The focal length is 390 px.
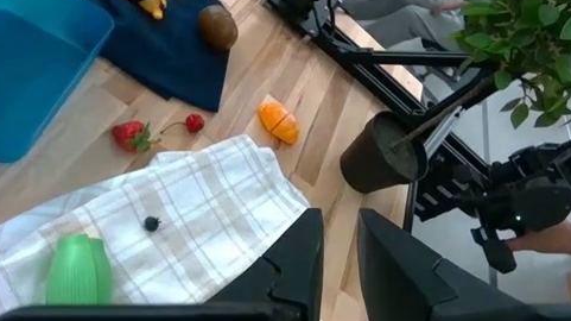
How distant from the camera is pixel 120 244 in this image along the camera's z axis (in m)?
0.367

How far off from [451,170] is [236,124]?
543 millimetres

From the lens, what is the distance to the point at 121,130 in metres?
0.430

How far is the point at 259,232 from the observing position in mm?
465

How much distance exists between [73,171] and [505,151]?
3.119 meters

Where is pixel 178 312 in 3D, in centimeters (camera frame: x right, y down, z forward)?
(-1.0, 1.4, 3.5)

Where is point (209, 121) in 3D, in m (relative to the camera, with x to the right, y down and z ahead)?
(-0.101, -0.052, 0.523)

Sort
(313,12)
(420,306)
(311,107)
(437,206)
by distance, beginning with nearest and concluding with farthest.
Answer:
(420,306) → (311,107) → (313,12) → (437,206)

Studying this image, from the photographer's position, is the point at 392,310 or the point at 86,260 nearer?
the point at 392,310

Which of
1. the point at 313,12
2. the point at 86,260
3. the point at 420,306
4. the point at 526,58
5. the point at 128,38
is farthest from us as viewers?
the point at 313,12

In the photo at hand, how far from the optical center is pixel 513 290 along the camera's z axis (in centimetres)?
231.4

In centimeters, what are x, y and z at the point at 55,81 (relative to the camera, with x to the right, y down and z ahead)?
(-24.8, -8.5, 42.9)

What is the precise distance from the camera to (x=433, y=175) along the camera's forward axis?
0.876 meters

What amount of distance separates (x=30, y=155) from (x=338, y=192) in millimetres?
399

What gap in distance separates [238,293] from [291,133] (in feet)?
1.688

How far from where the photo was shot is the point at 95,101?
44.6 cm

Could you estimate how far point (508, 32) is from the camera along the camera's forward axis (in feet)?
1.280

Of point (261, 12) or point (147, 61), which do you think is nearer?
point (147, 61)

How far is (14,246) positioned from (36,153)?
0.324 feet

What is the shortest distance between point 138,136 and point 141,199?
0.074 m

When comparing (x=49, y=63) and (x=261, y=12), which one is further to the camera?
(x=261, y=12)

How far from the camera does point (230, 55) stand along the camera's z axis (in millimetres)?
602

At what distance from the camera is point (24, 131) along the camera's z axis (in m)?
0.388
